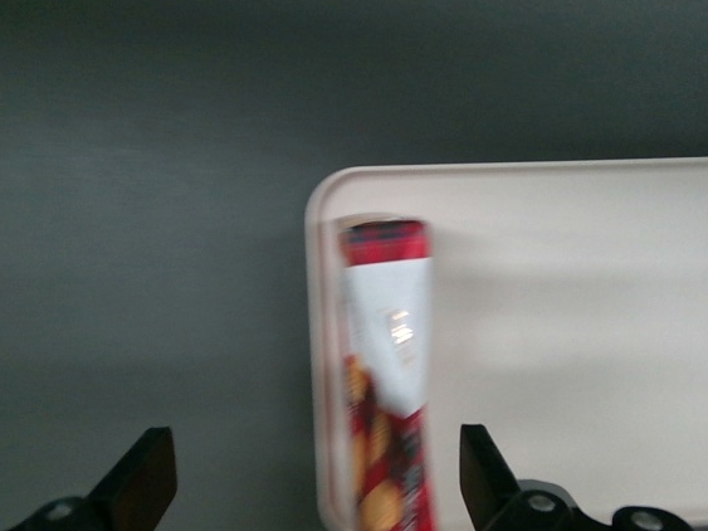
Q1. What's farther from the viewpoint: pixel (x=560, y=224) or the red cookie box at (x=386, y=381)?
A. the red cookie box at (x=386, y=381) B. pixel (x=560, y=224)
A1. B

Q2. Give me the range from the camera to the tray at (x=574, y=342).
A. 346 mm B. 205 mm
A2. A

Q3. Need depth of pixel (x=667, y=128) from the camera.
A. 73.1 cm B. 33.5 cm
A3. B

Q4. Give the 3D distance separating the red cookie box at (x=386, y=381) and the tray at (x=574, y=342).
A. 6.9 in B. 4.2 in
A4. A

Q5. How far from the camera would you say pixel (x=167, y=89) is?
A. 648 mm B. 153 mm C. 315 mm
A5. C

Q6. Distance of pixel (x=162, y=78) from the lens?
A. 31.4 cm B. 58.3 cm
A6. A

